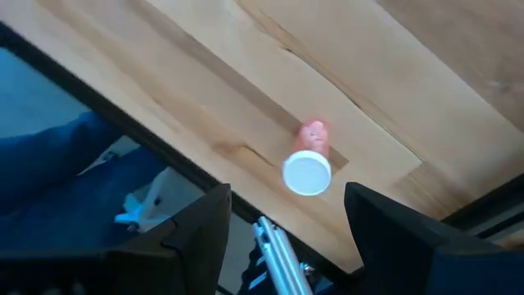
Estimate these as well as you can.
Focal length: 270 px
- is the white cap seen at (306, 172) more right than the gripper fingers
Answer yes or no.
- Yes
